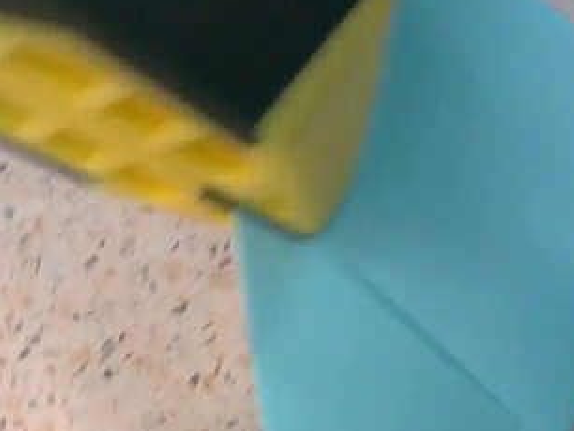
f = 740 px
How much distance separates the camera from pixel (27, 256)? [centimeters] 17.7 centimeters
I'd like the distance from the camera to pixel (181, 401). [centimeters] 15.9 centimeters
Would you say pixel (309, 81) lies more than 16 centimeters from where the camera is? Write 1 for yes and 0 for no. 0
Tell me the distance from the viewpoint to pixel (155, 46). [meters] 0.082 meters
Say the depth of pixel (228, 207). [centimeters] 12.1 centimeters
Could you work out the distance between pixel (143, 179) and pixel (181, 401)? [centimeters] 6.0 centimeters
